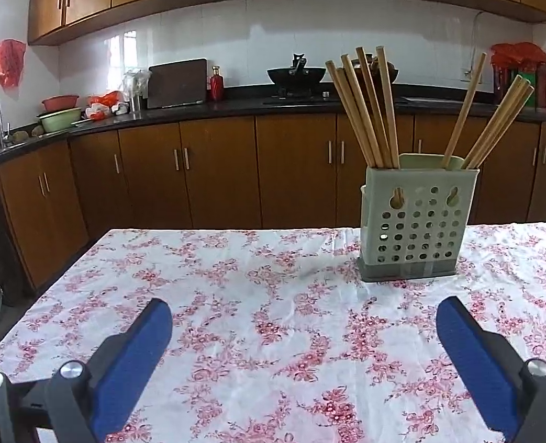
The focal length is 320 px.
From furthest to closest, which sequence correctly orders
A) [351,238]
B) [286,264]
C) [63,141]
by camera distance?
[63,141], [351,238], [286,264]

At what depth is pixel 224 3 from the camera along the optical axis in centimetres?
164.9

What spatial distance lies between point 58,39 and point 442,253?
2.559 meters

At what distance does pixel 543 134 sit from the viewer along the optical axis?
47.68 inches

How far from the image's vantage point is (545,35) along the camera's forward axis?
1.271 meters

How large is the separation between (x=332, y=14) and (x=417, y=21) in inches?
21.17

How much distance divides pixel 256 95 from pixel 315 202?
79.6 centimetres

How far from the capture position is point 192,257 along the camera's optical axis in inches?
17.28

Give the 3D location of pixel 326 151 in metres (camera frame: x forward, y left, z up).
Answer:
(1.415, -0.241, 0.315)

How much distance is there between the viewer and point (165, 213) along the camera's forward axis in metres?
1.625

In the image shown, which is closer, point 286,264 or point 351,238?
point 286,264

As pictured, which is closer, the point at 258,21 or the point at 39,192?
the point at 39,192

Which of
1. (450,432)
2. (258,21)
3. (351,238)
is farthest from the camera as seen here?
(258,21)

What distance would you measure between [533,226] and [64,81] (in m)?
2.795

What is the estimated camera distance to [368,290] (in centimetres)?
34.4

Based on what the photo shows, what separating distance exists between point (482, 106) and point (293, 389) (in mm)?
1808

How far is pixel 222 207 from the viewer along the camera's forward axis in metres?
1.579

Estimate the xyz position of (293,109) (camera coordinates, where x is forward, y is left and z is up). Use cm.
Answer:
(135.5, -8.4, 49.5)

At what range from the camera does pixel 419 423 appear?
0.599 ft

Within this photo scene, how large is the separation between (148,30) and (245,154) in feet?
4.035

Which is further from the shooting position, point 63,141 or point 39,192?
point 63,141

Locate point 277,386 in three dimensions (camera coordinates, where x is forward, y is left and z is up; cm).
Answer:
(23.5, -0.1, -13.3)

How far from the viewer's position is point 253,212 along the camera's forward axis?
1571mm
